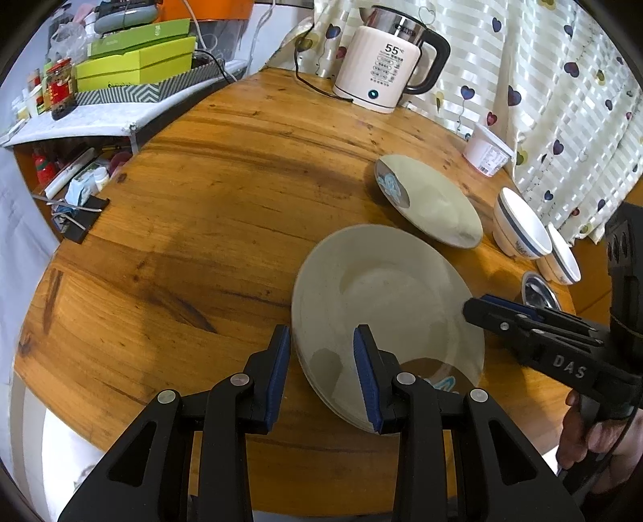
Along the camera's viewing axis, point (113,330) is 4.4 inches out.
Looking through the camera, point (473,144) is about 16.1 inches away.
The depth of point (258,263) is 6.6 inches.
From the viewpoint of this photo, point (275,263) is 6.8 inches away.
